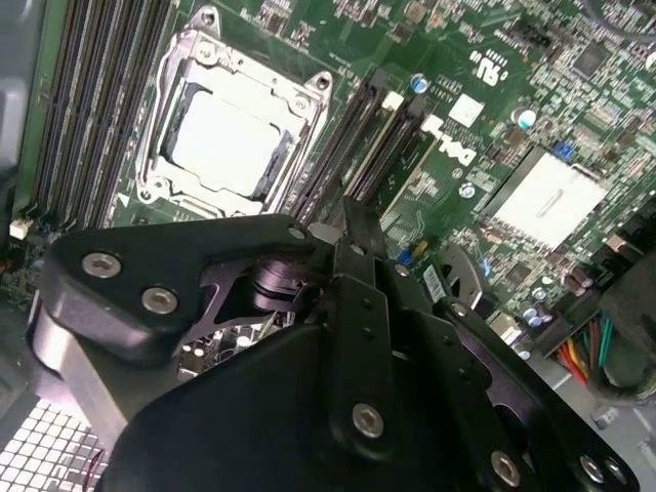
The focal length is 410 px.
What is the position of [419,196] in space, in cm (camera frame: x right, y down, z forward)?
(5.0, -2.5, 21.6)

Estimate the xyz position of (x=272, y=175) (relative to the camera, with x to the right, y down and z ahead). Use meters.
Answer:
(-0.027, -0.034, 0.205)

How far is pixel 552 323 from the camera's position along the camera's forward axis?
0.248 m

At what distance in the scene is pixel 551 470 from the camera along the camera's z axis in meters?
0.083

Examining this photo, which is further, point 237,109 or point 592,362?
point 592,362

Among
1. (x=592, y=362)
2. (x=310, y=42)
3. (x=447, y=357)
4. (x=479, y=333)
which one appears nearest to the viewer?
(x=447, y=357)

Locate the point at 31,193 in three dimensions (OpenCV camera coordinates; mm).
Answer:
(-155, -26, 211)

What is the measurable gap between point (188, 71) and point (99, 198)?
0.283 feet

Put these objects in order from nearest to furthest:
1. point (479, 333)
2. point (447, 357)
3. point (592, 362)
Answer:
point (447, 357), point (479, 333), point (592, 362)

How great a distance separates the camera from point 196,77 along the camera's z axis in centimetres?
18.0

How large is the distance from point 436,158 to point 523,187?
0.150ft

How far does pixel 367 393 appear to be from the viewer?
69mm

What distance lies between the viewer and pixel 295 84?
183 mm

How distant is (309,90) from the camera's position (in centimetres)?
18.6

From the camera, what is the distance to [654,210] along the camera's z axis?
0.699 ft

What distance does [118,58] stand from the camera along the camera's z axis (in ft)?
0.589

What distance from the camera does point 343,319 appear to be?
0.282 ft

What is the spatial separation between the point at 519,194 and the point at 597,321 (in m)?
0.092

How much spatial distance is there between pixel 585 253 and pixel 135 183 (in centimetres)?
25.5

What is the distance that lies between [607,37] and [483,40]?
0.055 m

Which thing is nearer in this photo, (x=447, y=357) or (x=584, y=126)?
(x=447, y=357)

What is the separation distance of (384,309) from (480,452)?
3.9 centimetres

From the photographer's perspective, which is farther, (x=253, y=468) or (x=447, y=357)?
(x=447, y=357)
